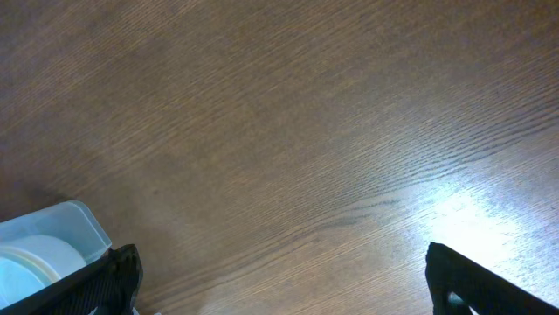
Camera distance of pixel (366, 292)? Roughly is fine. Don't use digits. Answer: thirty-two centimetres
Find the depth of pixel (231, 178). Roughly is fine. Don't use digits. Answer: thirty-one centimetres
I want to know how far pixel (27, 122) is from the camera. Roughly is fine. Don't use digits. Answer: thirty-one centimetres
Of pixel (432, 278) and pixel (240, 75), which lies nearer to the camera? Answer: pixel (432, 278)
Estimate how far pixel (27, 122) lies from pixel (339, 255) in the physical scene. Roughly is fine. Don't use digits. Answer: thirty-eight centimetres
